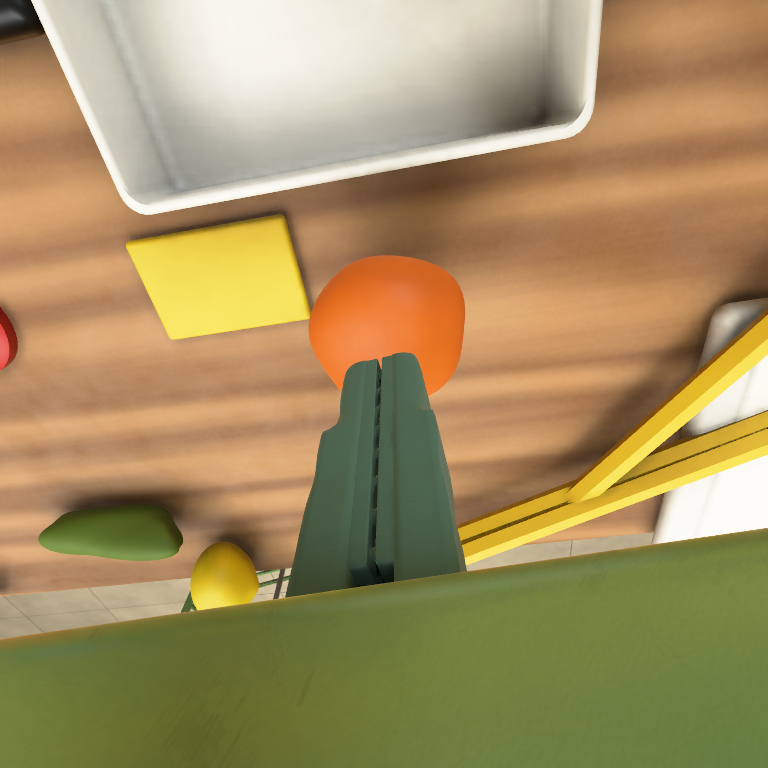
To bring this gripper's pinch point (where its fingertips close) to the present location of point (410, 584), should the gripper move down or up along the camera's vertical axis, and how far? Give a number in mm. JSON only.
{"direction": "down", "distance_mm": 32}

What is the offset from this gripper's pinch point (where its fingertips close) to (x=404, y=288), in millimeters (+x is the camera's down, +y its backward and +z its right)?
(-27, -8, 6)

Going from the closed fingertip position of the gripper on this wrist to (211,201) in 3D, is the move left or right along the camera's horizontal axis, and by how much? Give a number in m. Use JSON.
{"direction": "left", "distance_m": 0.077}

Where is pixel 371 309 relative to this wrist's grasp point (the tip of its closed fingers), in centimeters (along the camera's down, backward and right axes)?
(-1.9, -0.9, -0.6)

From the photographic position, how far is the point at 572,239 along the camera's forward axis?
9.15 inches

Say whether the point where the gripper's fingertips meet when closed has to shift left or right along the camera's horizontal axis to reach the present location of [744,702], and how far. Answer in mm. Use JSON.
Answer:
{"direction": "right", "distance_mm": 26}

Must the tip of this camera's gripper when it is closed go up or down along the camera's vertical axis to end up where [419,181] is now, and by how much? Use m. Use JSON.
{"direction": "up", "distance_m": 0.099}

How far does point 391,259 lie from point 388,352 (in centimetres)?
3.8

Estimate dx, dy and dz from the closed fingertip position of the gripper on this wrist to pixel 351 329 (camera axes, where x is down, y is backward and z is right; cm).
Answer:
(-1.2, -1.4, -1.4)

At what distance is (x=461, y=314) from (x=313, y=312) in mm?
63

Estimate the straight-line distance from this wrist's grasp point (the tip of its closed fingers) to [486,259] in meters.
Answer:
0.127

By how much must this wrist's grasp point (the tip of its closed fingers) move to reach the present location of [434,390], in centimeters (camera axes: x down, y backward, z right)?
(1.2, -3.9, 2.1)

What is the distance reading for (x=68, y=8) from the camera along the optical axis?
0.155m

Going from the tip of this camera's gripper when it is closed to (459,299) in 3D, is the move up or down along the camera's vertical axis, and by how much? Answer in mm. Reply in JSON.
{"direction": "up", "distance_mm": 27}

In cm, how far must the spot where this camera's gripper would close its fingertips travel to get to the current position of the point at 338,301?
3.4

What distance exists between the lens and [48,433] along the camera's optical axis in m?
0.307

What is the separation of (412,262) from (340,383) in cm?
5.9

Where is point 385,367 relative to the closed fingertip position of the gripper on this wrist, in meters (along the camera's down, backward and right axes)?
(0.004, 0.028, -0.001)

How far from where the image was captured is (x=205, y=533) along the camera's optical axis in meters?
0.365

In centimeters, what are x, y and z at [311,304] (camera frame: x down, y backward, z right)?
(-4.9, -25.3, -4.5)
